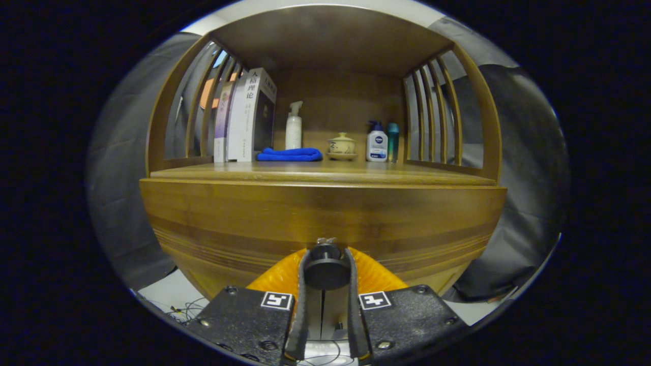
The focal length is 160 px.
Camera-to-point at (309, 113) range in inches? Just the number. 17.5
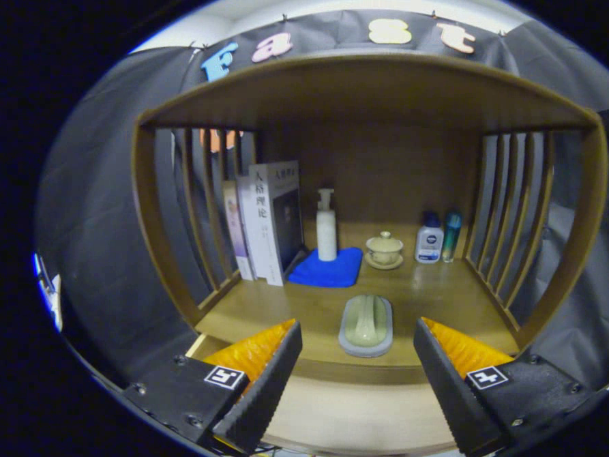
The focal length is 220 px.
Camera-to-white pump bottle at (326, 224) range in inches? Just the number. 19.1
